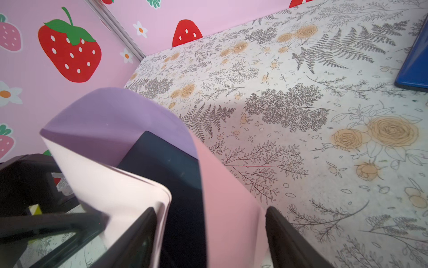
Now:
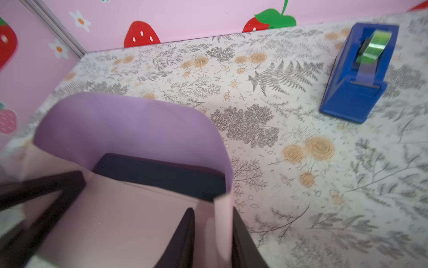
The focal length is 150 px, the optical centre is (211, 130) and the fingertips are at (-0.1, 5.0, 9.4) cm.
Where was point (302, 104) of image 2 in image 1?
[367, 77]
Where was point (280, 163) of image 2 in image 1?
[329, 149]
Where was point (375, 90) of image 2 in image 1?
out of view
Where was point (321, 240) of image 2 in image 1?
[385, 250]
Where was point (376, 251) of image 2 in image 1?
out of view
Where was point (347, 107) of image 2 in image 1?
out of view
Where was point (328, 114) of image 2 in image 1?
[411, 87]
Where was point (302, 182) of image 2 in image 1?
[359, 173]
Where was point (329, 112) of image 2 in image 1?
[412, 84]
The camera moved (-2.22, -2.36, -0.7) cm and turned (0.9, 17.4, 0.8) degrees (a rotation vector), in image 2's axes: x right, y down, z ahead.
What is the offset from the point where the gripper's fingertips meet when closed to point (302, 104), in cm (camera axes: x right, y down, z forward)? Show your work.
In image 1: (367, 77)
Lens distortion: small, but non-square pixels can throw off triangulation
Depth: about 28.0 cm
Right of the camera: about 17.0 cm
Down from the camera: about -4.5 cm
From the fingertips = (right, down, depth) - fingertips = (17.0, -4.5, 28.0) - (-0.1, 5.0, 9.4) = (17.1, -9.5, 18.6) cm
Between the fingers? no
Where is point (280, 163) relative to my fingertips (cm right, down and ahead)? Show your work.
In image 1: (329, 149)
Lens distortion: small, but non-square pixels can throw off triangulation
Depth: about 23.4 cm
Right of the camera: about 10.8 cm
Down from the camera: about 4.8 cm
From the fingertips = (right, down, depth) - fingertips = (10.8, 4.8, 23.4) - (-0.1, 5.0, 9.4) = (10.9, -0.2, 14.0) cm
Between the fingers? no
